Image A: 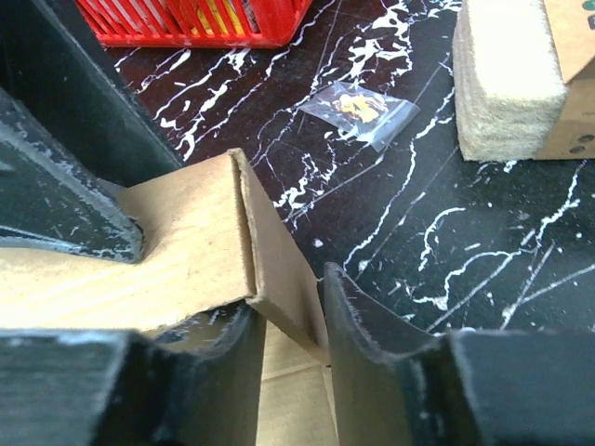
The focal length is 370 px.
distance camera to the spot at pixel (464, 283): 16.3 centimeters
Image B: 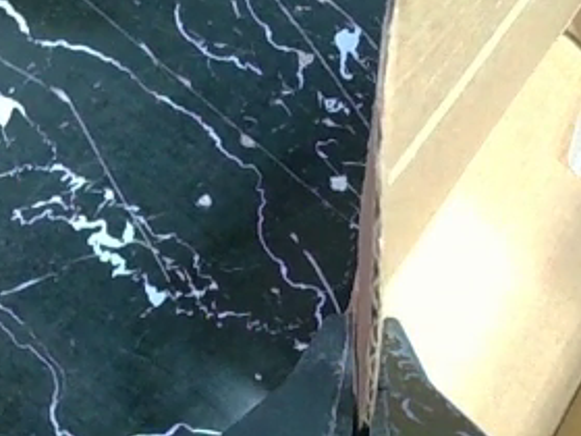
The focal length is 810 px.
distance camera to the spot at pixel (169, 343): 27.5 centimeters
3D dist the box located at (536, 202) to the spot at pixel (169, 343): 13.8 centimeters
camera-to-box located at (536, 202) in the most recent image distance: 28.7 centimeters
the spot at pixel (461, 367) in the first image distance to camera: 3.2 centimeters
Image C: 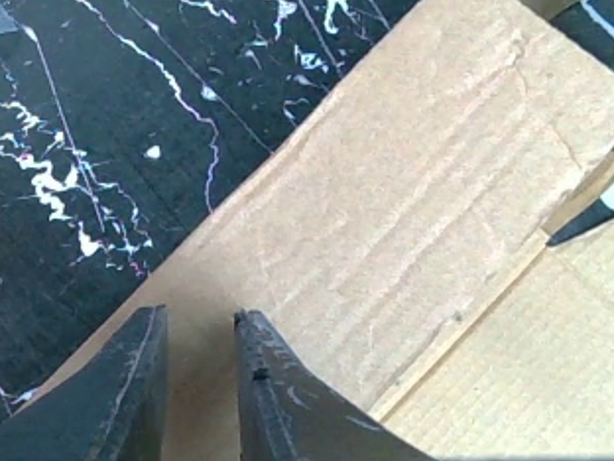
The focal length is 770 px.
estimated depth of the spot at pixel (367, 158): 16.2 centimeters
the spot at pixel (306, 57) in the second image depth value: 30.6 centimeters
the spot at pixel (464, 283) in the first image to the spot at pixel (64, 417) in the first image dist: 16.3 centimeters
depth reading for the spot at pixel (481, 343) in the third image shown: 24.3 centimeters
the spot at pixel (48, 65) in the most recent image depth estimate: 25.1 centimeters
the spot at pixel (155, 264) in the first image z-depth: 9.9 centimeters
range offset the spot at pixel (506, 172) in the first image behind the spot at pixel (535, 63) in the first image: 3.3 centimeters
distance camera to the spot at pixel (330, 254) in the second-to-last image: 29.0 centimeters
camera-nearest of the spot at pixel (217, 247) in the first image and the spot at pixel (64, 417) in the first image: the spot at pixel (64, 417) in the first image
